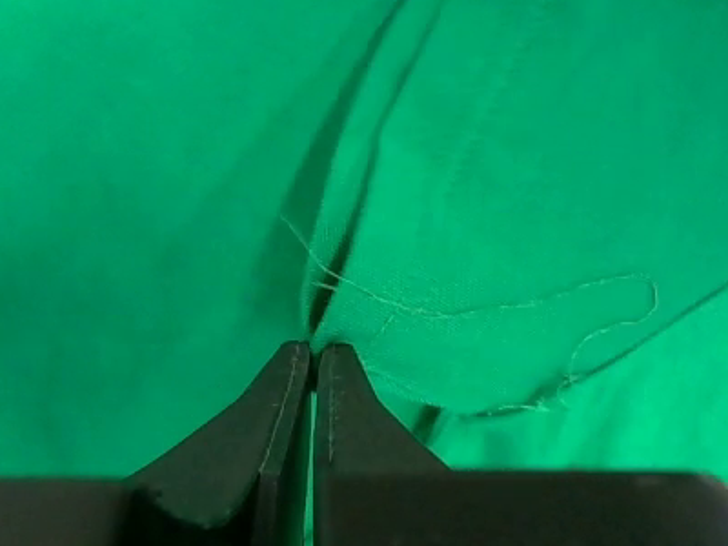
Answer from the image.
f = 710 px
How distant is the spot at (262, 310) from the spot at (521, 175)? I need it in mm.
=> ~76 mm
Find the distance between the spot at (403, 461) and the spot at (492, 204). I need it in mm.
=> ~114 mm
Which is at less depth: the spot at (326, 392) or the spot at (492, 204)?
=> The spot at (326, 392)
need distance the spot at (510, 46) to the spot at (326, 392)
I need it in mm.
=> ~106 mm
